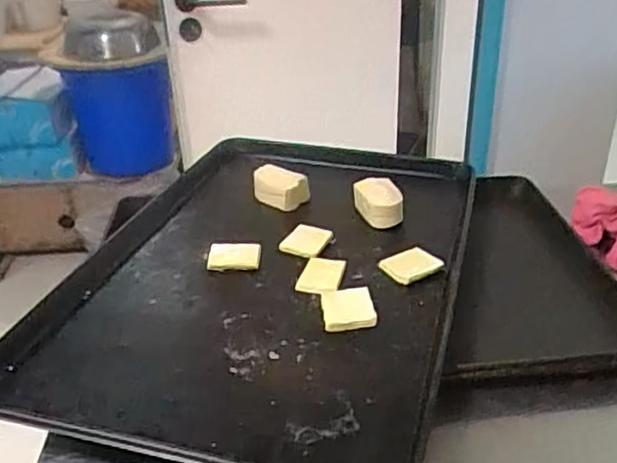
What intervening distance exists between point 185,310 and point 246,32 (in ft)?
2.99

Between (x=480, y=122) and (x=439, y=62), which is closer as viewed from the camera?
(x=439, y=62)

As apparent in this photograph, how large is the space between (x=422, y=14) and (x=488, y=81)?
0.988ft

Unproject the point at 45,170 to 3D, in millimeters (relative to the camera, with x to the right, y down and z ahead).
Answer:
(-964, -224, 2435)

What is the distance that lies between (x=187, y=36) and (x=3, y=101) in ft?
3.71

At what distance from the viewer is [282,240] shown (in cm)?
78.8

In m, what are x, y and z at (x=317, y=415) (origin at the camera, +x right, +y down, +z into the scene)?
(0.007, 0.157, 0.556)

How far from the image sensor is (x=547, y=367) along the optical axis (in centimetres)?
62.1

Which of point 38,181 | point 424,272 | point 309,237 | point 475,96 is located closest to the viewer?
point 424,272

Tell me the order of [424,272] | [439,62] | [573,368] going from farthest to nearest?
1. [439,62]
2. [424,272]
3. [573,368]

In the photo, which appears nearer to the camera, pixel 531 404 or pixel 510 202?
pixel 531 404

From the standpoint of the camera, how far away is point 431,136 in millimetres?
2164

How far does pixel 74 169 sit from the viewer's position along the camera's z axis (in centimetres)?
243.6

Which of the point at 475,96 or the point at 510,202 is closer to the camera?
the point at 510,202

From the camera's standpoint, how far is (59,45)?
7.994ft

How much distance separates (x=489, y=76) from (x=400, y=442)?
1721 millimetres

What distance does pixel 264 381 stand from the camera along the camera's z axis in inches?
23.65

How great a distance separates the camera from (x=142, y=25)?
8.463ft

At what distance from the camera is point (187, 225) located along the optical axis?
2.810ft

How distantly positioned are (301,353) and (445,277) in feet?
0.61

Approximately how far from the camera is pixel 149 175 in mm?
2327

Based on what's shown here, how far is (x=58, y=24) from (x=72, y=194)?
665 millimetres

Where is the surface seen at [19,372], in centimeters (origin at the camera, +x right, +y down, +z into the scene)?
(-26.7, 13.0, 61.5)
